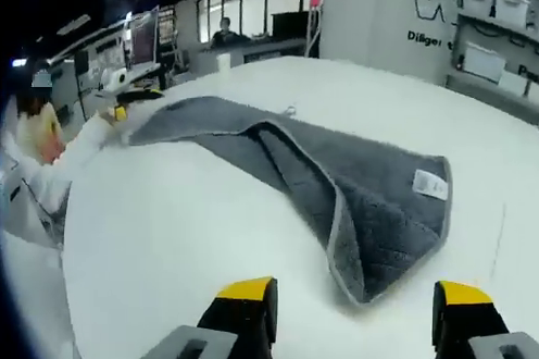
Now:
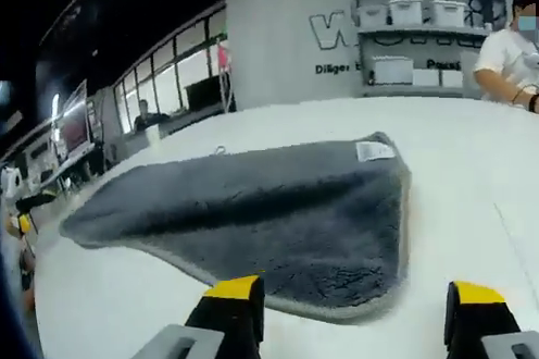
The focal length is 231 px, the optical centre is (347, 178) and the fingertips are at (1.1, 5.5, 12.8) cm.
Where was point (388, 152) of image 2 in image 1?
[442, 192]
